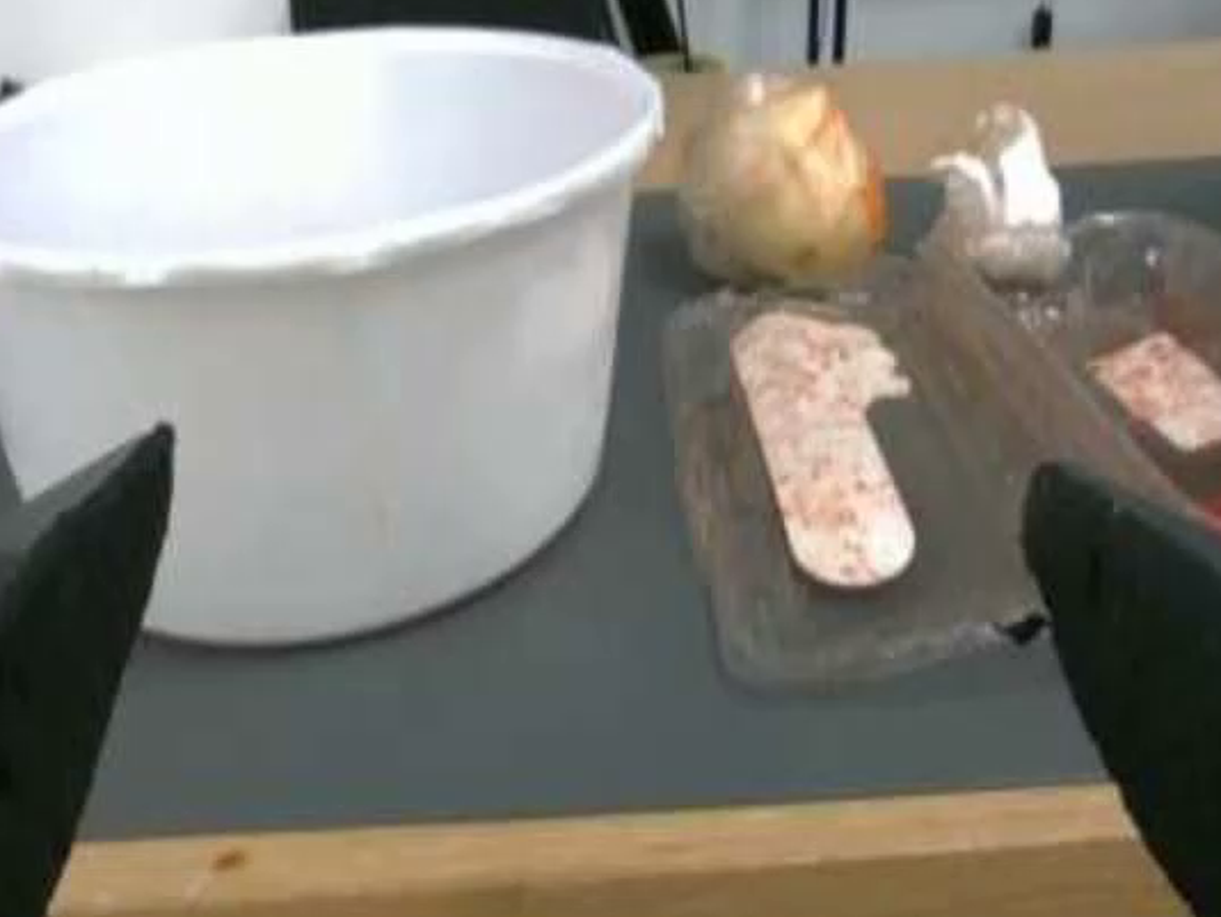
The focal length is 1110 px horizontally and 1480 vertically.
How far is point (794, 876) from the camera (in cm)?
24.4
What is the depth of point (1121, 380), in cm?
37.0
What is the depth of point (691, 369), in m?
0.41
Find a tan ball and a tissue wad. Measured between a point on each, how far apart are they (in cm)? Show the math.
Tan ball: at (778, 179), depth ≈ 44.7 cm
Tissue wad: at (1002, 186), depth ≈ 46.5 cm
Difference across the image ≈ 10.0 cm
Depth difference = 46.5 - 44.7 = 1.8 cm
Straight-line distance = √(difference across the image² + depth difference²) = √(10.0² + 1.8²) = 10.2 cm
